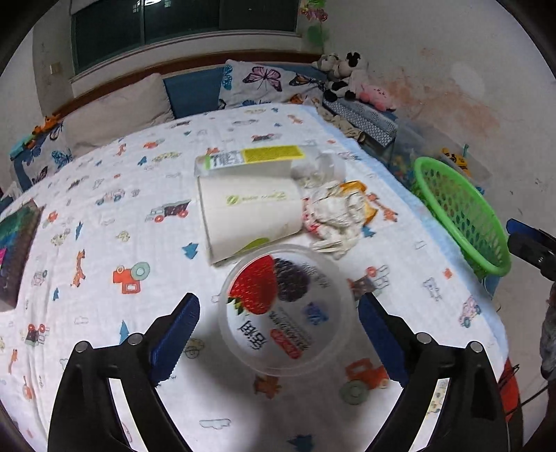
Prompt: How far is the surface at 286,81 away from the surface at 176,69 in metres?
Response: 0.716 m

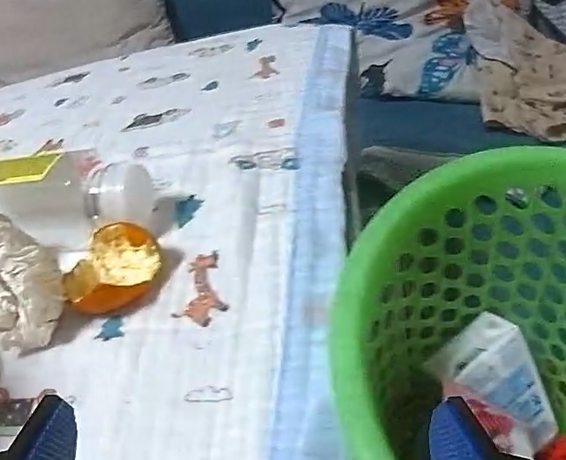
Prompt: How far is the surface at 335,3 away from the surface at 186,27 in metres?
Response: 0.384 m

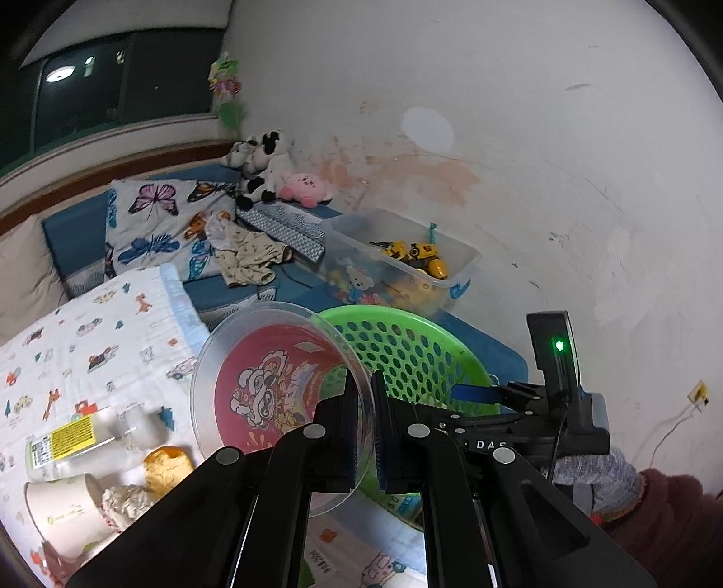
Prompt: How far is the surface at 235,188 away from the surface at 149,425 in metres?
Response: 1.158 m

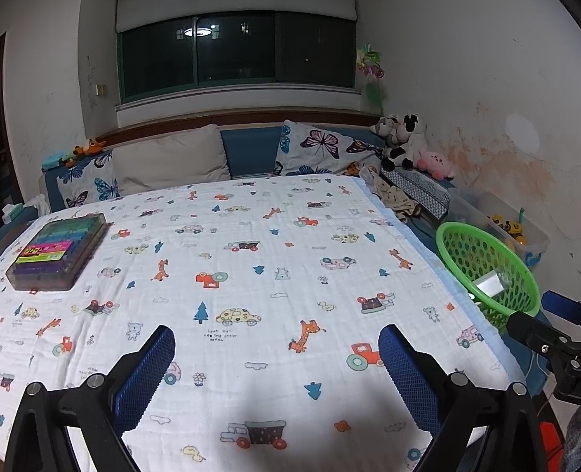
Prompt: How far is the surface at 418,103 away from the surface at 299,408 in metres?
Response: 1.669 m

